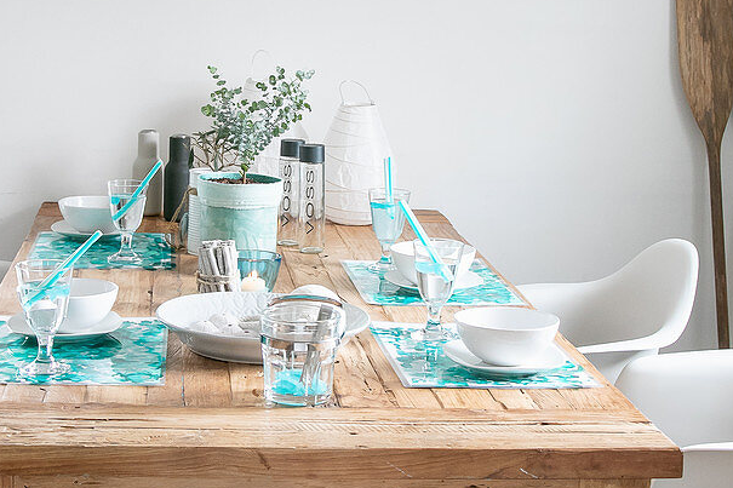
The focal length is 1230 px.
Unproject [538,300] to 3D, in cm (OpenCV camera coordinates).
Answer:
(39, 13, 277)

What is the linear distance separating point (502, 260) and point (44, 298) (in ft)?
5.79

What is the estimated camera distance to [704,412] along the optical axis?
231 centimetres

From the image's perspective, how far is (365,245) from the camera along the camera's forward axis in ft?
9.28

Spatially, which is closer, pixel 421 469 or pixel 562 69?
pixel 421 469

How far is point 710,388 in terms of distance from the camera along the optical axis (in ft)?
7.57

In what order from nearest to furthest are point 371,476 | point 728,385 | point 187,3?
point 371,476
point 728,385
point 187,3

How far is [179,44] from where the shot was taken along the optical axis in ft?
10.2

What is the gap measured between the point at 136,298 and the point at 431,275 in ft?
2.01

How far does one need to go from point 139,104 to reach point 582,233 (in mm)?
1226

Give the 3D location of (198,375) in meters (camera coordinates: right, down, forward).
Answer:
(-0.25, 0.20, 1.84)

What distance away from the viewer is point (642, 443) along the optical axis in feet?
5.34

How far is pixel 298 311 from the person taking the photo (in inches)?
71.8

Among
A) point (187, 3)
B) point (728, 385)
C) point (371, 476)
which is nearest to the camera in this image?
point (371, 476)

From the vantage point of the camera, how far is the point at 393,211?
2489 millimetres

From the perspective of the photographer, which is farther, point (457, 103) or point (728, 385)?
point (457, 103)

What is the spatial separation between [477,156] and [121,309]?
4.39 ft

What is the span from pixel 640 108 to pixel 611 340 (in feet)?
2.56

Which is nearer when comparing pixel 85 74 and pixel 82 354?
pixel 82 354

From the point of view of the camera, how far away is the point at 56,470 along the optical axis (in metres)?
1.55

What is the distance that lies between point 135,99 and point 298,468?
69.3 inches

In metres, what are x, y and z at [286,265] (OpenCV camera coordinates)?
(-0.17, 0.05, 2.59)

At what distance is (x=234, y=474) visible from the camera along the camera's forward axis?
1.56m
